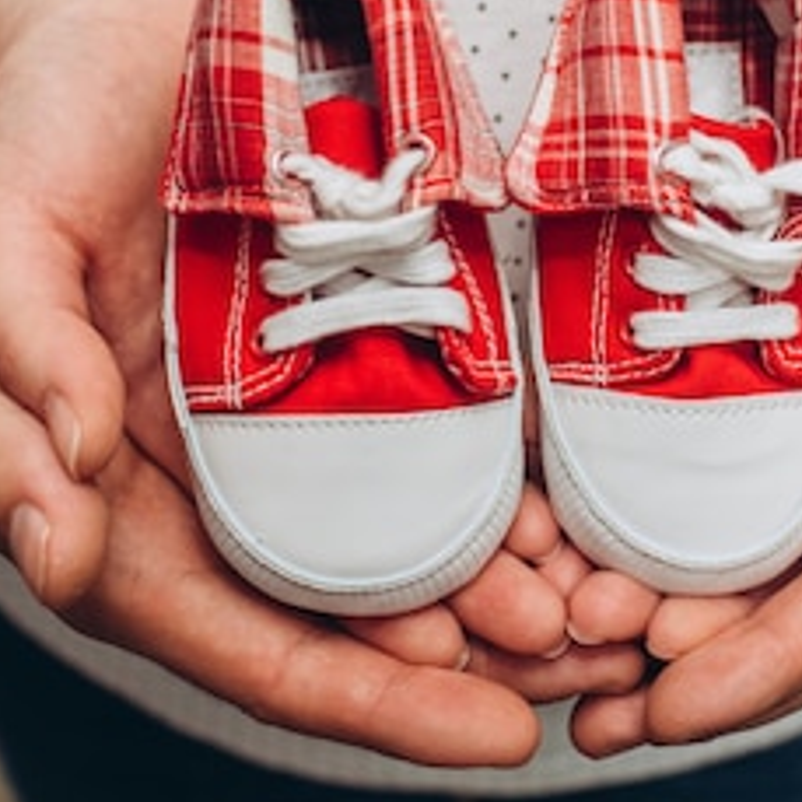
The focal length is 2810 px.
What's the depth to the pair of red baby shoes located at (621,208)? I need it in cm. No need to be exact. 43 cm
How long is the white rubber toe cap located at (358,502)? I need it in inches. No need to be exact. 2 in
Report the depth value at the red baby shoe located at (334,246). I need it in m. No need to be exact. 0.40 m
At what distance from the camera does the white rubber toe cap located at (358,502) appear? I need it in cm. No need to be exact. 40 cm
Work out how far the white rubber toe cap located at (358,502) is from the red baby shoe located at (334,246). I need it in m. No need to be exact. 0.04 m
